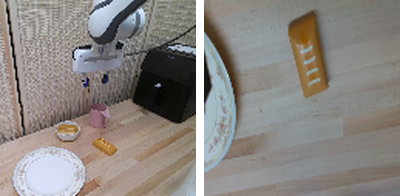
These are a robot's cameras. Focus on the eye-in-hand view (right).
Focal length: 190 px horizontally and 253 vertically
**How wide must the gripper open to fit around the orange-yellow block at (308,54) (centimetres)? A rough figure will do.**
approx. 4 centimetres

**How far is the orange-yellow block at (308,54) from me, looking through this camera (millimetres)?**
approx. 301 millimetres

